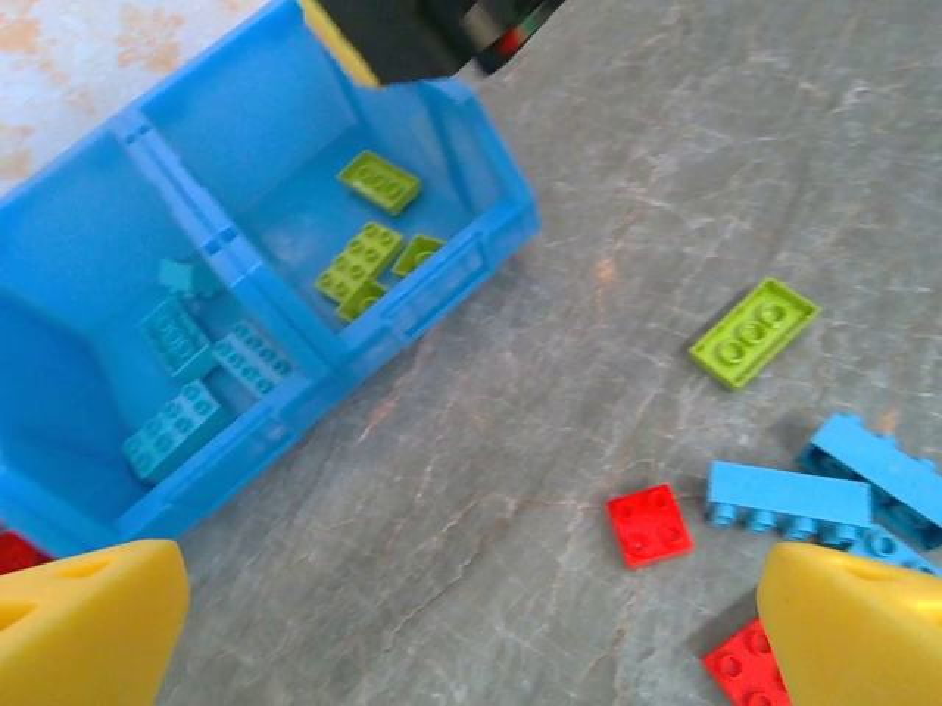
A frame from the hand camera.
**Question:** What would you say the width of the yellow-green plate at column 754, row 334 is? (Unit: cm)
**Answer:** about 3.4 cm

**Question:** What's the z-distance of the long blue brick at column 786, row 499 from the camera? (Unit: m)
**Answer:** about 0.253 m

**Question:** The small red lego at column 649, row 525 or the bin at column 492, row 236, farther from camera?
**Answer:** the bin

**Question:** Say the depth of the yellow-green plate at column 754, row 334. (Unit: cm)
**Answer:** about 31.5 cm

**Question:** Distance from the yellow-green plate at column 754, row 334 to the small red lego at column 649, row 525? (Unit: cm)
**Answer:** about 12.3 cm

